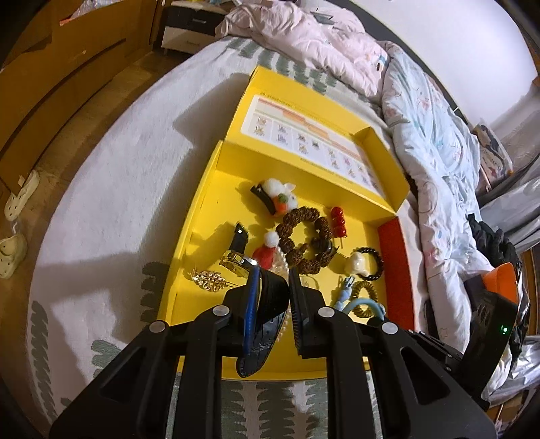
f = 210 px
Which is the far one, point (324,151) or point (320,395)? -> point (324,151)
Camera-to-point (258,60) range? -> 48.8 centimetres
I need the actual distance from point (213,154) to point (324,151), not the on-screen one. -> 19.9 centimetres
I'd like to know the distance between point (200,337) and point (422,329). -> 51.1 centimetres
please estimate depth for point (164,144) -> 25.7 centimetres
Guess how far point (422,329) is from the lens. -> 33.8 centimetres
